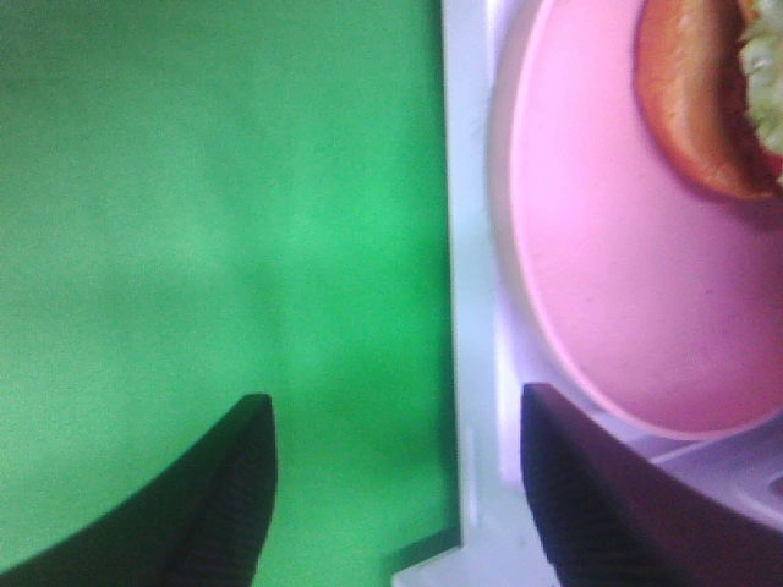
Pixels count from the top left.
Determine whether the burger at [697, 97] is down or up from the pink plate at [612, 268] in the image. up
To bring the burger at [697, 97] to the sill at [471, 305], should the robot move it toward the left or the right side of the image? left
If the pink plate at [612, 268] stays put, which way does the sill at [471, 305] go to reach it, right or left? right
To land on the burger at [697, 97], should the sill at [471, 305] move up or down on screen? up
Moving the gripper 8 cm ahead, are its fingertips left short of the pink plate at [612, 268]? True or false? true
